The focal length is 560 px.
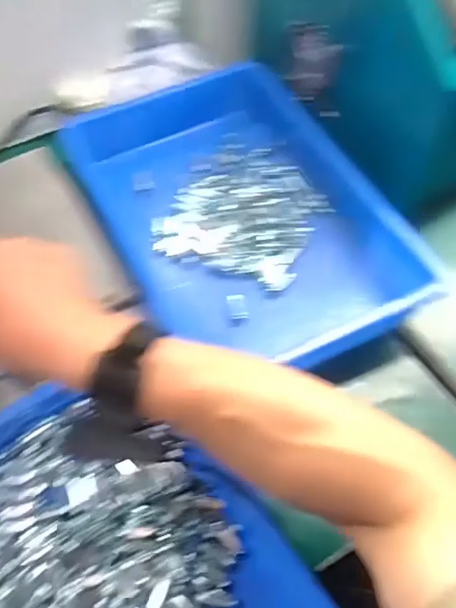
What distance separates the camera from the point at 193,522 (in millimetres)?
424

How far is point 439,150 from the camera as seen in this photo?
0.784 metres

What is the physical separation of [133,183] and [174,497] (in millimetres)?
349

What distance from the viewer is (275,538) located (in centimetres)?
41.0

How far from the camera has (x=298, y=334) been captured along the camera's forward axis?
0.527 meters

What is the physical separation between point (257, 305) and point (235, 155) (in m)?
0.209

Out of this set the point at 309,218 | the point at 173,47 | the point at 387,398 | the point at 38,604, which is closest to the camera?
the point at 38,604

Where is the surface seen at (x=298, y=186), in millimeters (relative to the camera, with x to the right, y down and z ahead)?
(79, -131, 628)

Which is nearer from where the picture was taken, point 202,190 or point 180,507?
point 180,507

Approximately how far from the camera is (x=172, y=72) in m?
0.668

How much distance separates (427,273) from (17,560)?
42.3 cm

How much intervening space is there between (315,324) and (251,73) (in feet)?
1.009

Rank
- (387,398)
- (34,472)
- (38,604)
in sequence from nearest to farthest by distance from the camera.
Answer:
(38,604) → (34,472) → (387,398)

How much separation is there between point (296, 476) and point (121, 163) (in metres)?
0.427

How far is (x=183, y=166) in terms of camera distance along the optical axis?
649 millimetres

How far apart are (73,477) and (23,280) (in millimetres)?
178

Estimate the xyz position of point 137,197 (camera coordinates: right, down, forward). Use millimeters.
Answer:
(-100, -117, 619)

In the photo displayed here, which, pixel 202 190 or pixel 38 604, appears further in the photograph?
pixel 202 190

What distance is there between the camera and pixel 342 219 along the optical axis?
1.958 ft

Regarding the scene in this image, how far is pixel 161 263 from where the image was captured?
1.841 ft

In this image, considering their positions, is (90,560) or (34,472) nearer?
(90,560)

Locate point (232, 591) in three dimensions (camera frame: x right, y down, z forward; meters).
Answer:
(0.004, 0.213, 0.408)

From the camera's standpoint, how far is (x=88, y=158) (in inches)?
24.16
